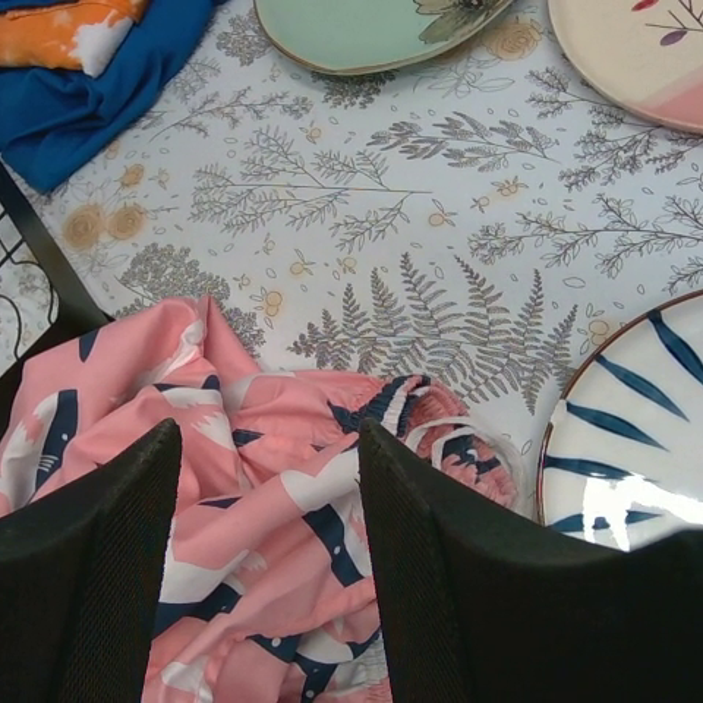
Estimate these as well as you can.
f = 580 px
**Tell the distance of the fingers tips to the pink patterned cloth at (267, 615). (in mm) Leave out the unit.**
131

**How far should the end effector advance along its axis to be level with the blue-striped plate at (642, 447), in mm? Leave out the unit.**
56

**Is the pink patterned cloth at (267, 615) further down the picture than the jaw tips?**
yes

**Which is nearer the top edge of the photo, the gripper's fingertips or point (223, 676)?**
the gripper's fingertips

